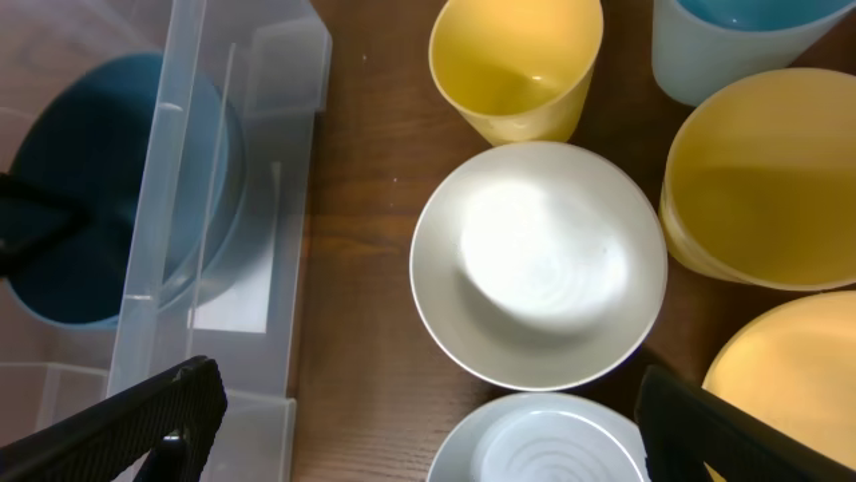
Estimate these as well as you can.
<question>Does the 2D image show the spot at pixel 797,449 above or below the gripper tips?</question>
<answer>Below</answer>
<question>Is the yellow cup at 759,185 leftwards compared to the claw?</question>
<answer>Nope</answer>
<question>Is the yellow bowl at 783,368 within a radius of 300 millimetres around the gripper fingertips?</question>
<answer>Yep</answer>
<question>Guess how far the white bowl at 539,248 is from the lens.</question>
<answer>248 millimetres</answer>
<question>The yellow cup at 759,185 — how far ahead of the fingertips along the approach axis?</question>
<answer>129 millimetres</answer>
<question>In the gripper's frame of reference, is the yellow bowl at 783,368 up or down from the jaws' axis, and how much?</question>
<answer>67 millimetres down</answer>
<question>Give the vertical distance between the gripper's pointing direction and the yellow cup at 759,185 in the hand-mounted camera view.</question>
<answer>9 millimetres up</answer>
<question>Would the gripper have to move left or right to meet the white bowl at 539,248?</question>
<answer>Right</answer>
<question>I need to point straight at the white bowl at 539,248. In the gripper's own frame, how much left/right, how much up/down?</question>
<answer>65 millimetres right / 36 millimetres down</answer>
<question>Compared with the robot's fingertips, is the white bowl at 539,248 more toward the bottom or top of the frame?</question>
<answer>Top</answer>
